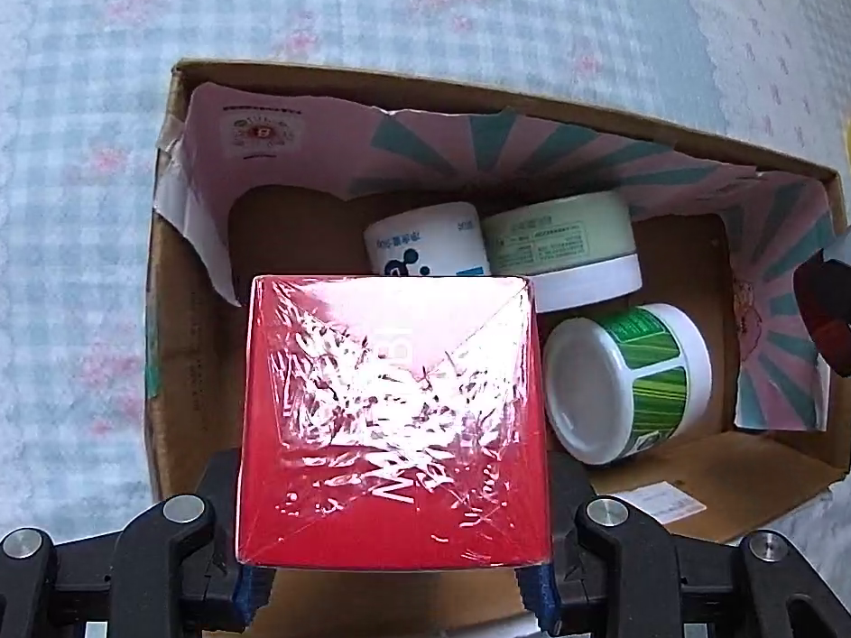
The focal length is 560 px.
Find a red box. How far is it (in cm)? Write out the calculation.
Pixel: (394, 445)
Endpoints: (244, 422), (544, 424)
Size in pixels = sqrt((544 - 244)^2 + (424 - 422)^2) = 300 px
Real size: about 4.5 cm
Distance from the camera = focal length * real size / size in pixels = 560 * 4.5 / 300 = 8.4 cm
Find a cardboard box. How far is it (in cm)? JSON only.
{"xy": [745, 477], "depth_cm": 22.0}
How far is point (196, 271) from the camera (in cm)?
16.7
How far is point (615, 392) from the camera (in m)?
0.209
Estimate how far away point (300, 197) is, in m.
0.235
